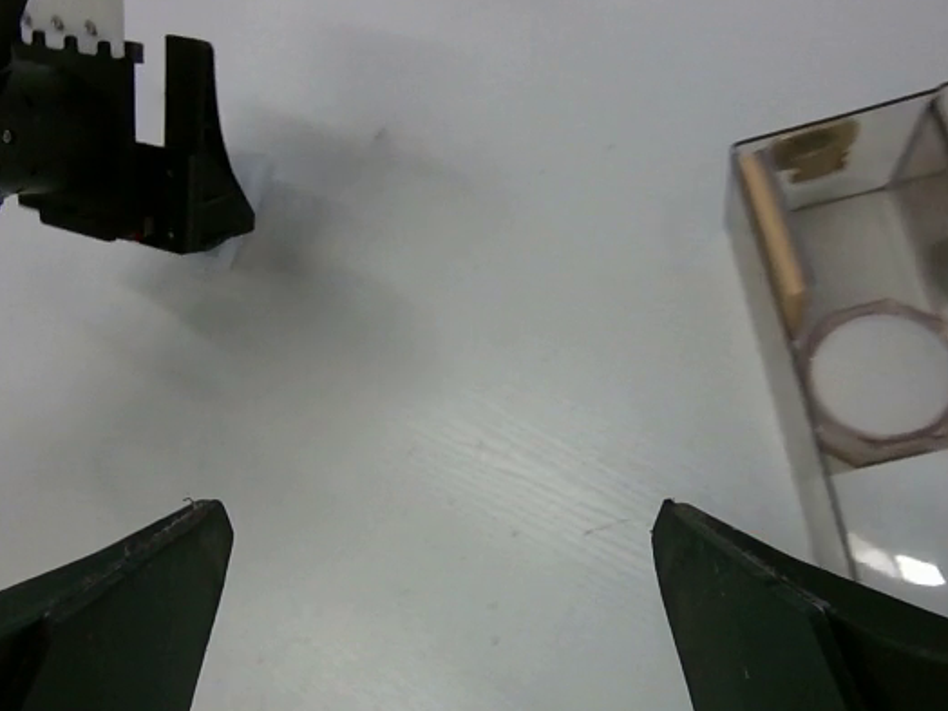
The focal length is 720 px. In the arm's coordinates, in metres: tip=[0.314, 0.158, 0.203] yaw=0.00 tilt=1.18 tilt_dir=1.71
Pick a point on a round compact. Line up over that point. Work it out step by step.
Round compact: at (887, 371)
Spot straight below the gripper: (580, 582)
Offset right in the image ≈ 0.134 m
Offset up in the image ≈ 0.079 m
Image right, in the arm's axes = (cos(yaw), sin(yaw)) = (cos(0.00), sin(0.00)) = (1.000, 0.000)
Image up, in the arm's axes = (-sin(yaw), cos(yaw)) = (0.000, 1.000)
Move = offset right × image right + offset up × image up = 0.134 × (1.000, 0.000) + 0.079 × (0.000, 1.000) = (0.134, 0.079) m
Target = tip + move = (0.314, 0.158) + (0.134, 0.079) = (0.448, 0.237) m
Distance to move = √(0.134² + 0.079²) = 0.156 m
Lined up before moving (within 0.02 m)? 0.156 ≥ 0.02, so no
